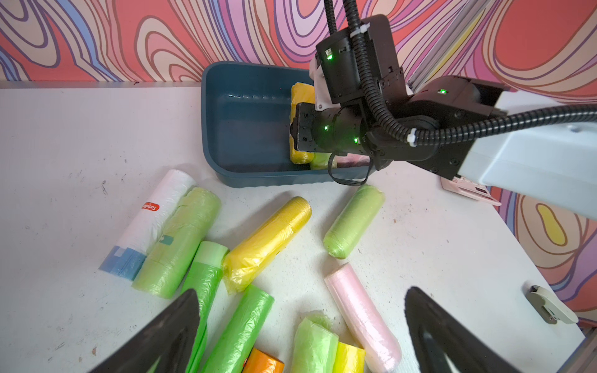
**Quick sanity check: is the white roll located at (123, 262) closer than 10 cm to the end effector tips?
A: Yes B: No**
B

**The pink roll located at (367, 327) sideways from the fingers: how far?
A: left: 9.3 cm B: right: 9.3 cm**
B

**How far in the gripper's pointing direction does the pink roll located at (367, 327) lie beyond the fingertips?
A: 39.2 cm B: 20.7 cm C: 11.0 cm**
C

